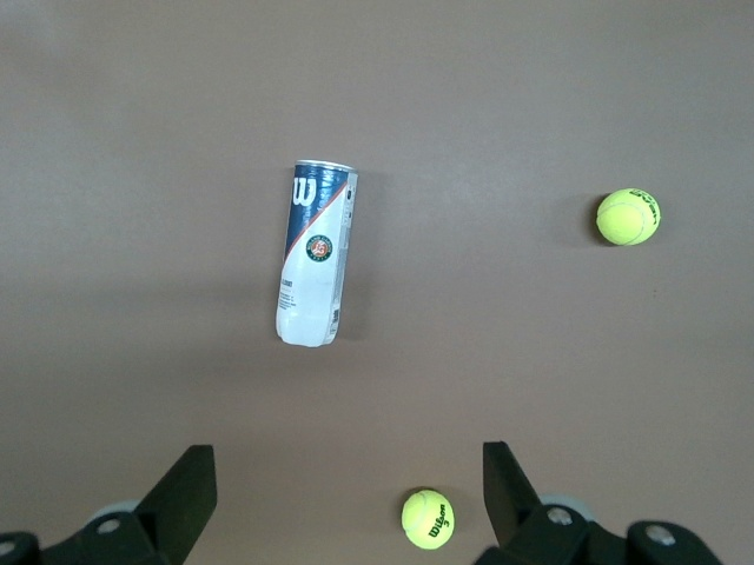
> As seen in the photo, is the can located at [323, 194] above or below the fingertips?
above
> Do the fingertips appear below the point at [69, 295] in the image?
yes
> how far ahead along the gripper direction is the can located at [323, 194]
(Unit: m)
0.36 meters
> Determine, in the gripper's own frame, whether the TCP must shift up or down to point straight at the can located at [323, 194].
up
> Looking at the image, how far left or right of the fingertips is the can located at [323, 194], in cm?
5 centimeters to the left
